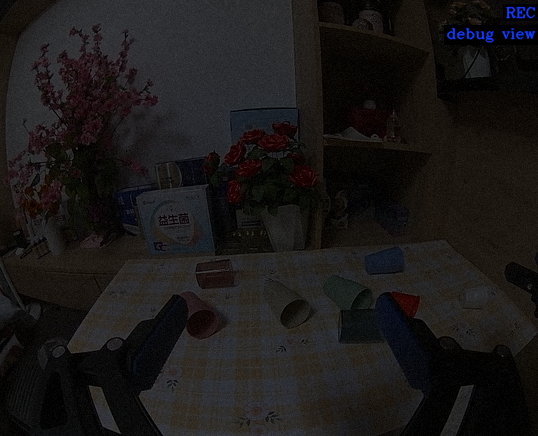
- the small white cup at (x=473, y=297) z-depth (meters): 0.377
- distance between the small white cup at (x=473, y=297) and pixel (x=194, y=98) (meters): 1.218
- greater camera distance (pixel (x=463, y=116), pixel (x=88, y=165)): pixel (x=88, y=165)
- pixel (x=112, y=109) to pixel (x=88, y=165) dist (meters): 0.328
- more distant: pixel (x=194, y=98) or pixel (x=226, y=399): pixel (x=194, y=98)
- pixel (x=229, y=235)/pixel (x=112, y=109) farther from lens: pixel (x=229, y=235)
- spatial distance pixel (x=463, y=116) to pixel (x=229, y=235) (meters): 1.037
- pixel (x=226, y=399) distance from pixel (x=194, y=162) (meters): 0.766
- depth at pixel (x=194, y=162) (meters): 0.830
